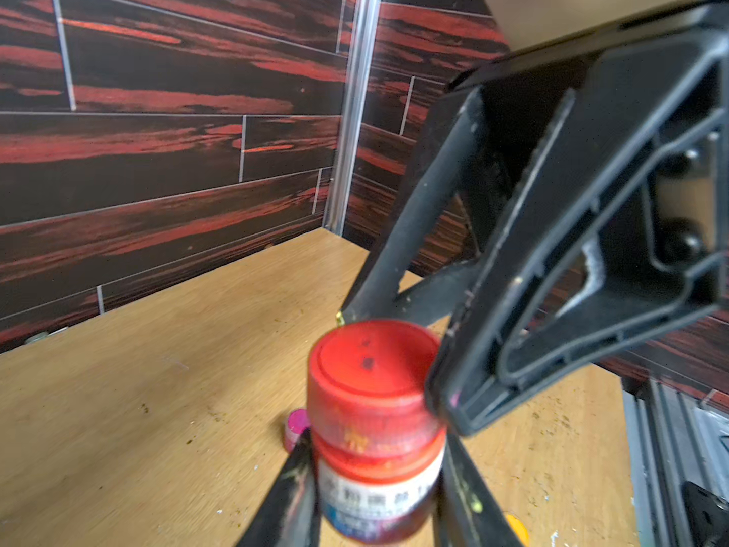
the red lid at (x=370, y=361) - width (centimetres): 2.4
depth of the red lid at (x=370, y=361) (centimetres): 7.4
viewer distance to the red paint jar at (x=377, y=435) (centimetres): 6.5
